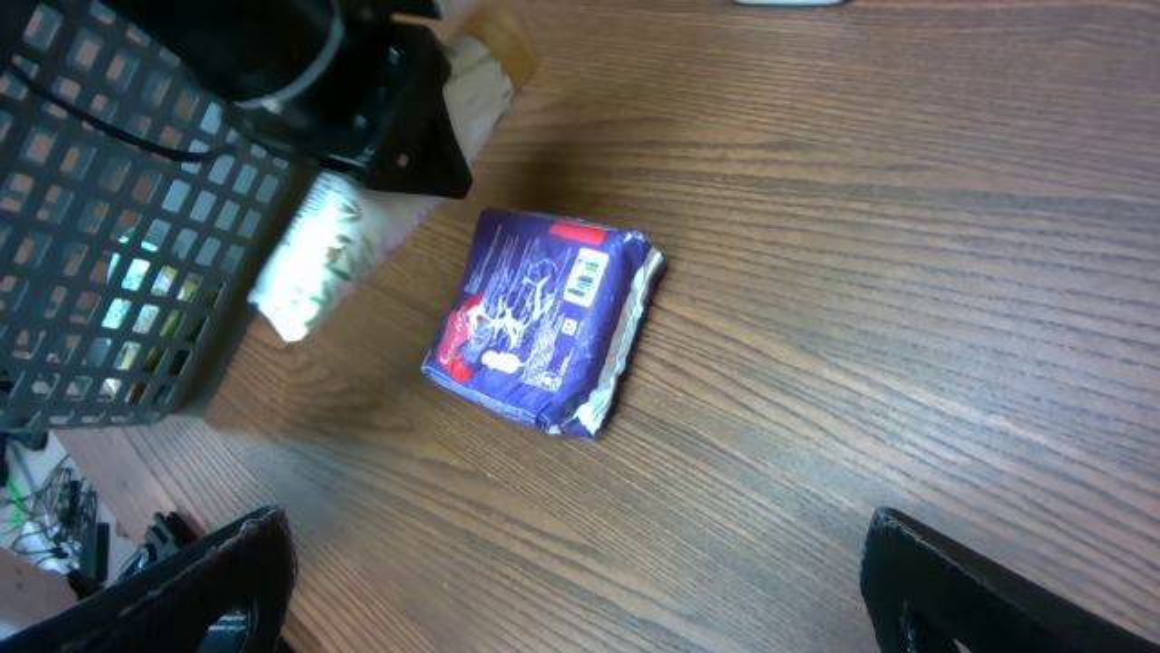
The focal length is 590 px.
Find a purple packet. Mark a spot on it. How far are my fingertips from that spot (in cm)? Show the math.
Where the fingertips would meet: pixel (573, 539), depth ≈ 9.5 cm
Purple packet: pixel (562, 274), depth ≈ 35.5 cm
Ahead = object depth − fingertip depth = 35.5 − 9.5 = 26.0 cm
Right of the fingertips ≈ -0.7 cm
Down from the fingertips ≈ -6.4 cm
Total distance = √(ahead² + right² + down²) = √(26.0² + (-0.7)² + (-6.4)²) = 26.8 cm
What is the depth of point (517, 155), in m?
0.476
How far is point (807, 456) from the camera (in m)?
0.323
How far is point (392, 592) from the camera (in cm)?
43.6
